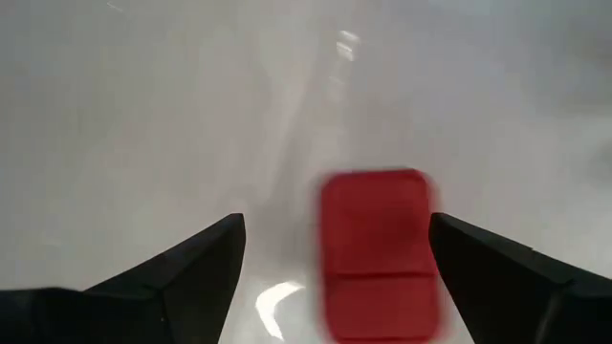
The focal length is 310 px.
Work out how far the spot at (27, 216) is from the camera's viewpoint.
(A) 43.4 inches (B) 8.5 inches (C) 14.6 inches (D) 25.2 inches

B

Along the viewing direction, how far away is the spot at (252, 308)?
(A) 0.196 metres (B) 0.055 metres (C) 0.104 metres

A

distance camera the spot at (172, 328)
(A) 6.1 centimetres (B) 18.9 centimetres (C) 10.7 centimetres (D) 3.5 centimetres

A

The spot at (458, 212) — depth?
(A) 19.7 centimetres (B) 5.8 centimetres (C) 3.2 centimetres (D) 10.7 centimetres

A

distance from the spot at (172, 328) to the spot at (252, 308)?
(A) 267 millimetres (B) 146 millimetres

B

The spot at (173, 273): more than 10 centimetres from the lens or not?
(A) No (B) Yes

A

